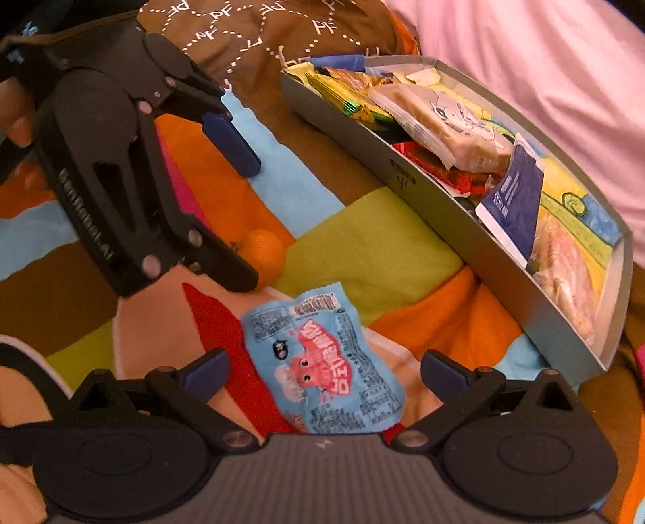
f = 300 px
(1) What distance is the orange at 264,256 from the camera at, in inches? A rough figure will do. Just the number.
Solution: 6
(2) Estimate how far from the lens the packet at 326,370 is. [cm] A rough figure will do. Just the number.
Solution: 14
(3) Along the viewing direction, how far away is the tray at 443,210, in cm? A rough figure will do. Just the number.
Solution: 16
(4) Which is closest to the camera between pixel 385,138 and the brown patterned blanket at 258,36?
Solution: pixel 385,138
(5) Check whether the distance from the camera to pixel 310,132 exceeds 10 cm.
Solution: yes
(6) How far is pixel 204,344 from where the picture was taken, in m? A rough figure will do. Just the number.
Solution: 0.14
